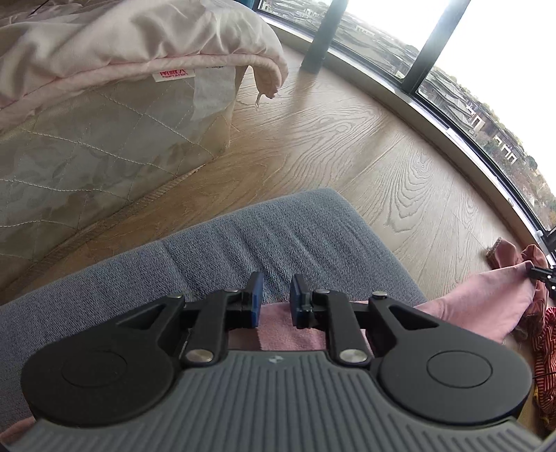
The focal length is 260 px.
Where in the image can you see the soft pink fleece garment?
(292, 334)

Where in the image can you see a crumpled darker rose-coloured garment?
(504,250)

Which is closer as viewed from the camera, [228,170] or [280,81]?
[280,81]

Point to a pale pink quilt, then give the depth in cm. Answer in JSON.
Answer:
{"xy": [122, 45], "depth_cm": 12.1}

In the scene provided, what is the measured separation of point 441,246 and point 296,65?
0.720 m

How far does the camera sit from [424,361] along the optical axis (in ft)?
0.175

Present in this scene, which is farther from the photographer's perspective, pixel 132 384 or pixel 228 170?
pixel 228 170

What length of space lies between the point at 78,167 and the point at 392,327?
11.38 inches

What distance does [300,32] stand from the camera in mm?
932

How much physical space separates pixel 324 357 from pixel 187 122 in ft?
1.010

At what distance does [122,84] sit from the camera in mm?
177

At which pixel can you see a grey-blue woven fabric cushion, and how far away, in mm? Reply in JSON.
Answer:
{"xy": [261, 236], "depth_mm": 216}

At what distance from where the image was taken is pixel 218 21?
0.177 metres

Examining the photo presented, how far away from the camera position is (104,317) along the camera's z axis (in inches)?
5.30

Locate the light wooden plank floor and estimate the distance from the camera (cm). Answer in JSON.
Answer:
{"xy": [330, 146], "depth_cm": 53.3}

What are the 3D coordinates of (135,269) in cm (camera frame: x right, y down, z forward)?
(-10.4, 3.6, 16.5)

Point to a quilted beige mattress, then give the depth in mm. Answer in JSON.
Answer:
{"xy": [87, 156], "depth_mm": 205}

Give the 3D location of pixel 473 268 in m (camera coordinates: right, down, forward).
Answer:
(0.455, 0.113, 0.474)

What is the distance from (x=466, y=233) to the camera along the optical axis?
1.761 feet

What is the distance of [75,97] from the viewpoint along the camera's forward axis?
0.475ft

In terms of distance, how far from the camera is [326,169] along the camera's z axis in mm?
484

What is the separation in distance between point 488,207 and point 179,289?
3.146 ft

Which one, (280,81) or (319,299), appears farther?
(280,81)
